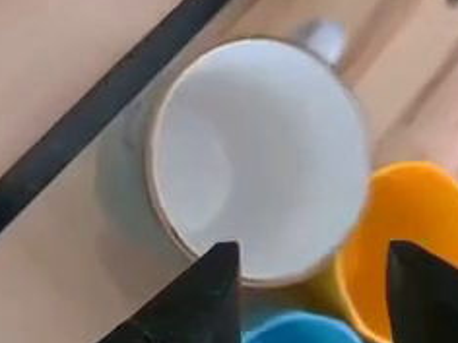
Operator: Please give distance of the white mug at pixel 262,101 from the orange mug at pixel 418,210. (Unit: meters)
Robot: Approx. 0.114 m
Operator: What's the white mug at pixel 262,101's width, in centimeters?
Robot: Approx. 8.9 cm
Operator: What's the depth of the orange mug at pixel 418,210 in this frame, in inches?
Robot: Approx. 12.8 in
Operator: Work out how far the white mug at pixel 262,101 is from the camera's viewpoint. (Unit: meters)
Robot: Approx. 0.264 m
